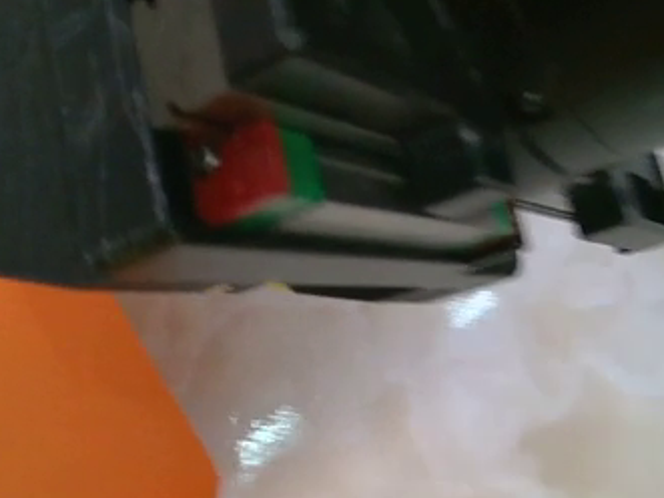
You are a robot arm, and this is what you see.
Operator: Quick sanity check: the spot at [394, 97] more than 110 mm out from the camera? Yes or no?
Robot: No.
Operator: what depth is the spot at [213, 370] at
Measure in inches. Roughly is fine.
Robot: It's roughly 7 in from the lens.
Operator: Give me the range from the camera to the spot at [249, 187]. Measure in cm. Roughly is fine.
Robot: Around 6 cm.
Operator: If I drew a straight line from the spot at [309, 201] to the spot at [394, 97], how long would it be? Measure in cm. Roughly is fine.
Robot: Just about 1 cm.
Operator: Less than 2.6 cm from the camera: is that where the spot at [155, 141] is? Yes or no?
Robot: No.
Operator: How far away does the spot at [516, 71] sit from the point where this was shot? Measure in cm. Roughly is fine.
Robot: 7 cm.
